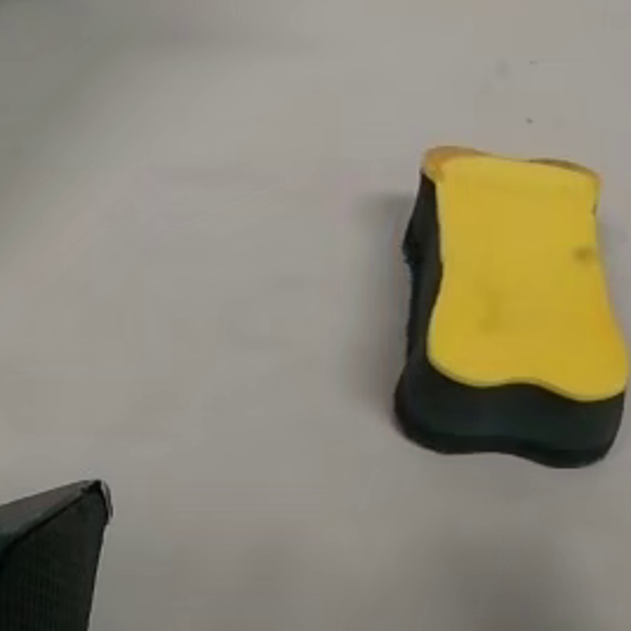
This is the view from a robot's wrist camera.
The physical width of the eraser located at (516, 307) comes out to 3.8 cm.
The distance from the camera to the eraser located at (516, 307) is 16.8 cm.
